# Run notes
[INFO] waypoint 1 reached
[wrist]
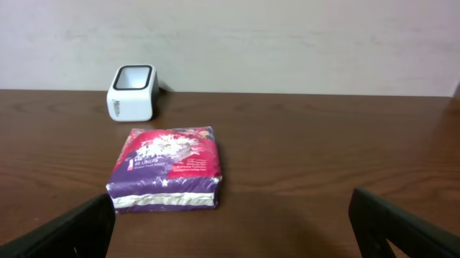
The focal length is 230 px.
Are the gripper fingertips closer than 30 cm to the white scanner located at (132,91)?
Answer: no
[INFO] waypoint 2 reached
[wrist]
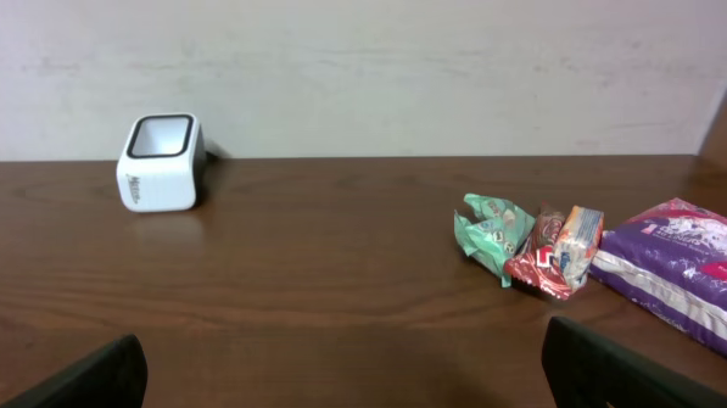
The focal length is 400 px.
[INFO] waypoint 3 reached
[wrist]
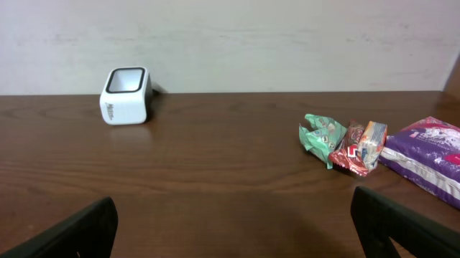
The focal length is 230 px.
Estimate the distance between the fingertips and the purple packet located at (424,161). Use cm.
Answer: 33.3 cm
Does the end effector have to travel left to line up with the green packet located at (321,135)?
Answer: no
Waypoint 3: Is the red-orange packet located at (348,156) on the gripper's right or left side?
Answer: right
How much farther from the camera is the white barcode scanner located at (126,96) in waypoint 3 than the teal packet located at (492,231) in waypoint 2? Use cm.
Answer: 8.8 cm
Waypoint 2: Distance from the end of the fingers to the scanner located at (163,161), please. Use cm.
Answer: 41.7 cm
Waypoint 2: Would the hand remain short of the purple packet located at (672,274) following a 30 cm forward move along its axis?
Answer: no
